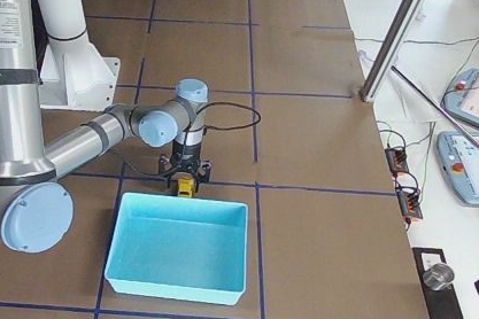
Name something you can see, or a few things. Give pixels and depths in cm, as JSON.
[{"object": "metal cylinder weight", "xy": [440, 275], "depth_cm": 109.5}]
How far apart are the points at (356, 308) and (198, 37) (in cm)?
113.9
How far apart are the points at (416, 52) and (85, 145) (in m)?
1.550
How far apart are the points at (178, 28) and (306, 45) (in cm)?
50.2
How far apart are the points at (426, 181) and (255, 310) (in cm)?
77.3
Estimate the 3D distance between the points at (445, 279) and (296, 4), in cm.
124.6
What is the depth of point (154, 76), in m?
1.512
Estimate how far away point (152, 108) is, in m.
0.957
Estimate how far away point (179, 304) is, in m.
1.031
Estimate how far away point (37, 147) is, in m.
0.665
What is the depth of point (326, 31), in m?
1.659
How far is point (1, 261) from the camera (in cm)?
109.9
